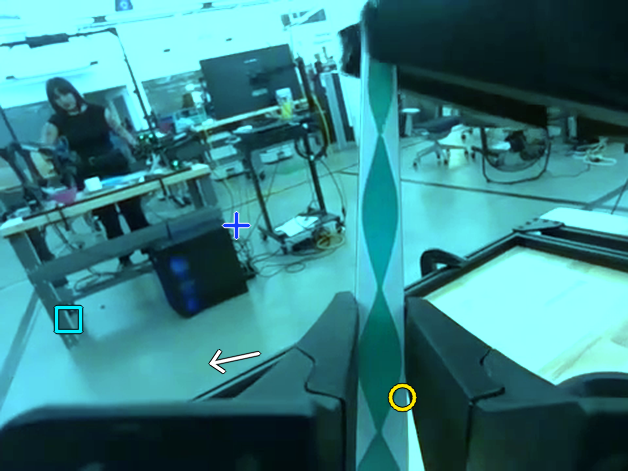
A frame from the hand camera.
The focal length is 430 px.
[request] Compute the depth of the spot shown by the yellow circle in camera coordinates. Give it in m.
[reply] 0.09 metres
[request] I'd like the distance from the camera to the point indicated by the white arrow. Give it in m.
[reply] 2.20 metres
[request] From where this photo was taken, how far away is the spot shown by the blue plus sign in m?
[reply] 3.75 metres
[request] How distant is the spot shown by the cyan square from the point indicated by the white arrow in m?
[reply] 1.35 metres
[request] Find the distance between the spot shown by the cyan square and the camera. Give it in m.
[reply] 2.94 metres
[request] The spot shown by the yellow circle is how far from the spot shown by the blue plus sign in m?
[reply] 3.73 metres
